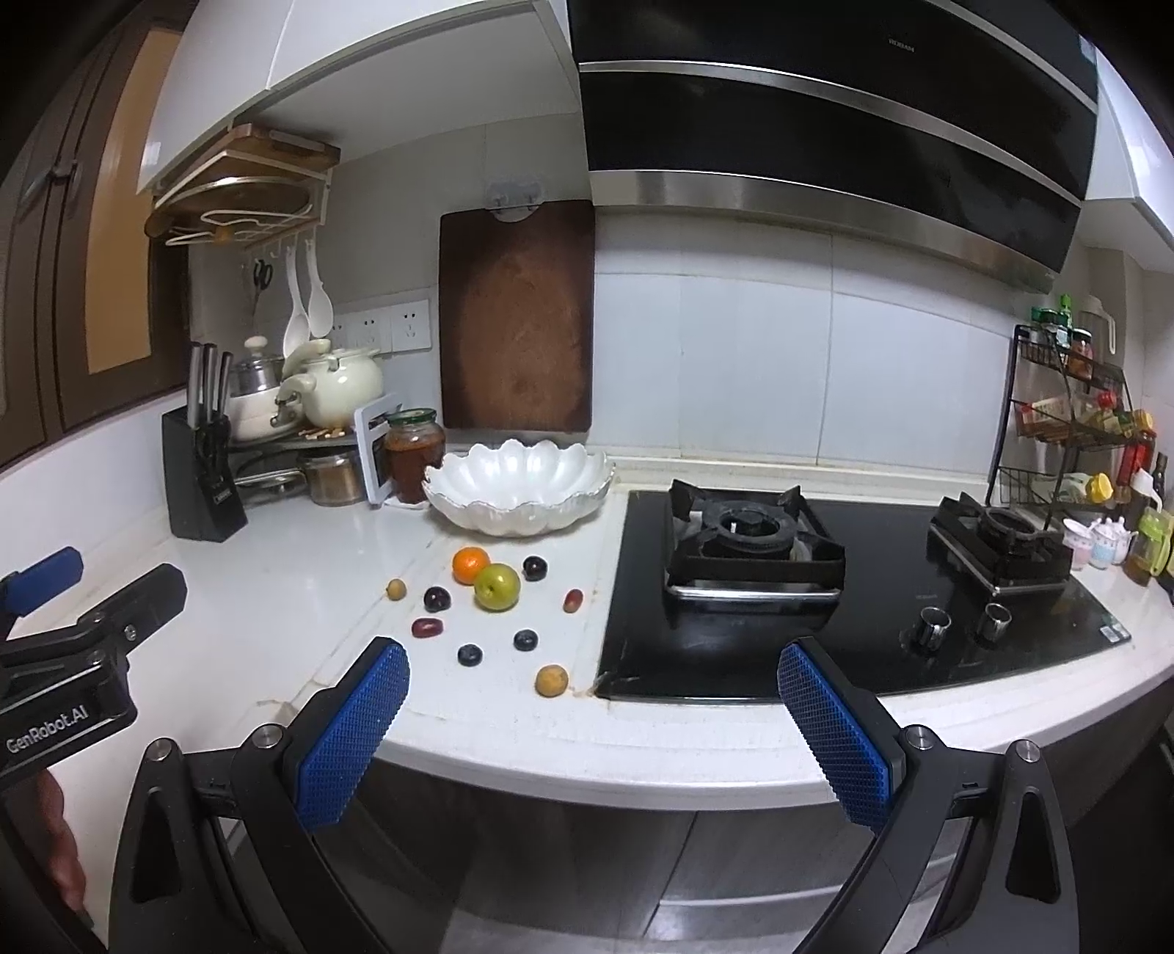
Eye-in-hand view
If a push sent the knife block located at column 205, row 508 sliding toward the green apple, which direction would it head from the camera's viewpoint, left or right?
right
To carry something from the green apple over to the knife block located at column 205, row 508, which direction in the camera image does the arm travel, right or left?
left
